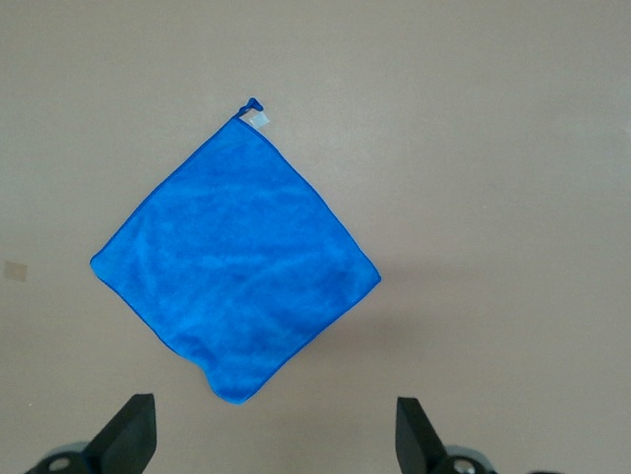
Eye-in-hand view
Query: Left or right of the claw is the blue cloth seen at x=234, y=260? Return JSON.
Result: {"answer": "left"}
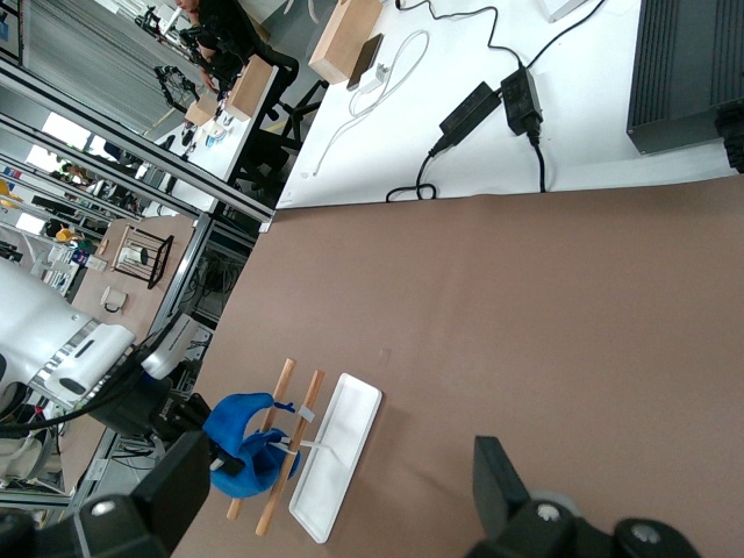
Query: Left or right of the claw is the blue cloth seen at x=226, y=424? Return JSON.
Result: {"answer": "left"}
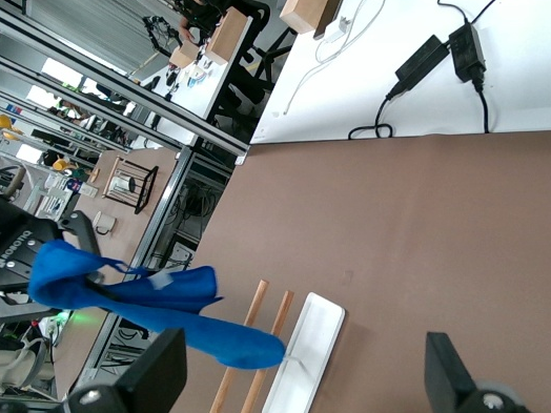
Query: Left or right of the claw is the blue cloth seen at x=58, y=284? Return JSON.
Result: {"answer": "left"}
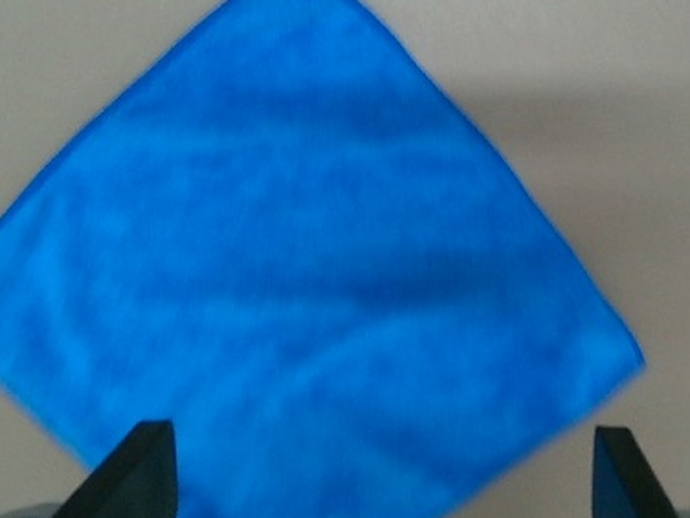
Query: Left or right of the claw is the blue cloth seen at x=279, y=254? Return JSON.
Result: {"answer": "left"}
